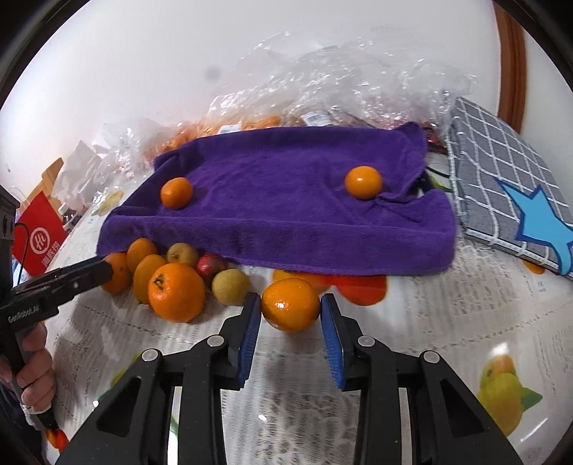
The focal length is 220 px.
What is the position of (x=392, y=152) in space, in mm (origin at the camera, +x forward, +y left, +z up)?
(242, -130, 115)

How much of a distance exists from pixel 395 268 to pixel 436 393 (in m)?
0.099

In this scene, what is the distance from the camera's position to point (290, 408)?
96mm

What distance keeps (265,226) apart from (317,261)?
0.042 m

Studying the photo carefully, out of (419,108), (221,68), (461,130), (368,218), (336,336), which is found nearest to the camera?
(336,336)

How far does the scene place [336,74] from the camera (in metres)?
0.292

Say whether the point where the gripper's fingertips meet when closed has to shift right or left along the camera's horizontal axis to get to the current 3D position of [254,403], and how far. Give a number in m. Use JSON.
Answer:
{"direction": "left", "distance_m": 0.021}

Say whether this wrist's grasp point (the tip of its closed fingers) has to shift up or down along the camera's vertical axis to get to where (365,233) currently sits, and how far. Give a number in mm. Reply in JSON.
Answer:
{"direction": "up", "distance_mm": 42}

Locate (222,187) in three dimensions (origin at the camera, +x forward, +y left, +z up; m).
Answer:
(0.250, 0.082, 0.067)

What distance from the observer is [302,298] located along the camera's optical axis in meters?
0.110

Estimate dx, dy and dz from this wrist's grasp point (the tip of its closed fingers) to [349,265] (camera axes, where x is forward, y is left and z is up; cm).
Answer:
(1.4, -3.8, 2.2)

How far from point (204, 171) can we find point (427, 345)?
32.9 centimetres

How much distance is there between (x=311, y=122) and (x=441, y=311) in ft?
1.017

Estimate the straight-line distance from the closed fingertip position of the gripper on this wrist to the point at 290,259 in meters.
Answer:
0.035

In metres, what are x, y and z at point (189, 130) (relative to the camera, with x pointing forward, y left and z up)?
(0.397, 0.217, 0.245)

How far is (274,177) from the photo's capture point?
0.819ft

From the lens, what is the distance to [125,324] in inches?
5.55

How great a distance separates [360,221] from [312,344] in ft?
0.346

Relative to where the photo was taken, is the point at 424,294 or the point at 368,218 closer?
the point at 424,294

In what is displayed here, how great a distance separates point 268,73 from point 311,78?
0.276ft

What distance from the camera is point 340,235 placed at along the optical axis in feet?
0.442

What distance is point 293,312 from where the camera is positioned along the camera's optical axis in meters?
0.107

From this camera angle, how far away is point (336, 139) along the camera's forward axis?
27.4cm

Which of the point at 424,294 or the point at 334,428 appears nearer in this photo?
the point at 334,428

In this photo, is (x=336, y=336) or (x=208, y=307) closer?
(x=336, y=336)

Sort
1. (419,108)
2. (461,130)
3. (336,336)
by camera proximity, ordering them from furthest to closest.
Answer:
(419,108) > (461,130) > (336,336)

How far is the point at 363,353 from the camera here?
7.1 cm
